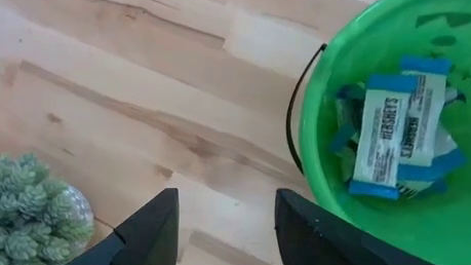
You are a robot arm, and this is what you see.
* **the green bucket at (410,122) left/right of gripper:** Right
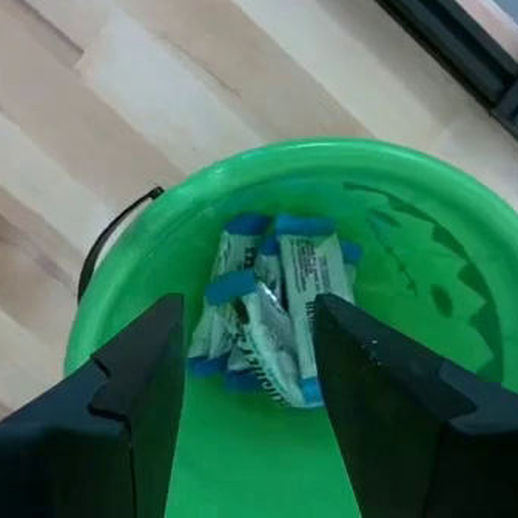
* **the green bucket at (481,296) left/right of gripper:** Right
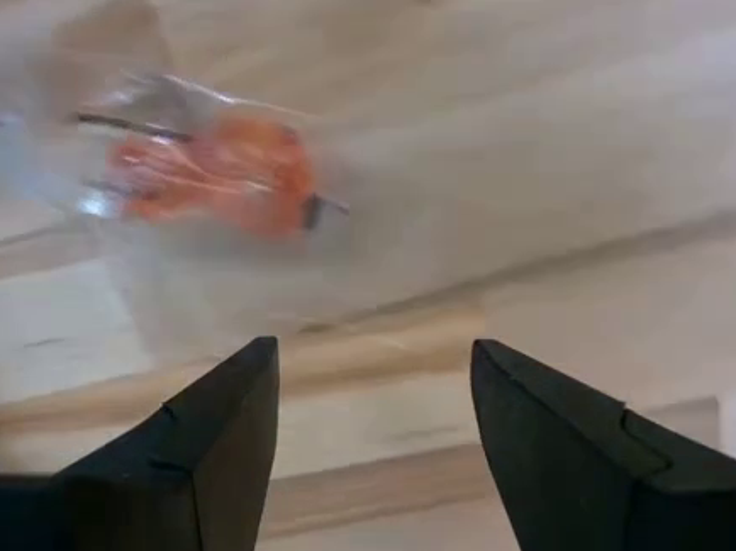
* **the orange candy at (212,173) left/right of gripper:** Left
